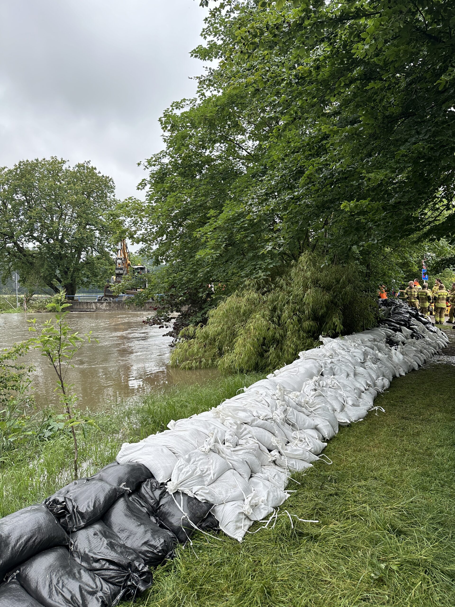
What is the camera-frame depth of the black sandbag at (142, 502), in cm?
197.6
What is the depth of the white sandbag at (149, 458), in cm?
221.3
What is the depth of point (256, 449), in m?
2.648
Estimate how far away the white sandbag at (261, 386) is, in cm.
361.1
